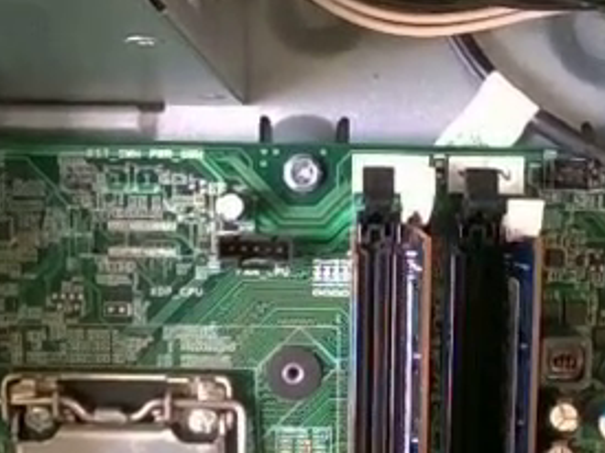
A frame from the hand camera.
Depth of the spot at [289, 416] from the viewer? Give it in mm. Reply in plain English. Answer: It's about 190 millimeters away.
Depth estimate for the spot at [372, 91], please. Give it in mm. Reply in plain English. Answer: Roughly 196 millimeters from the viewpoint.
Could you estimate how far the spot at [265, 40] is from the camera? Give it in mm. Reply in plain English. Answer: The spot at [265, 40] sits about 196 millimeters away.
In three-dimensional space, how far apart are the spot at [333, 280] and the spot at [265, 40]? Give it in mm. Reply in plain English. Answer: The distance is about 55 millimeters.
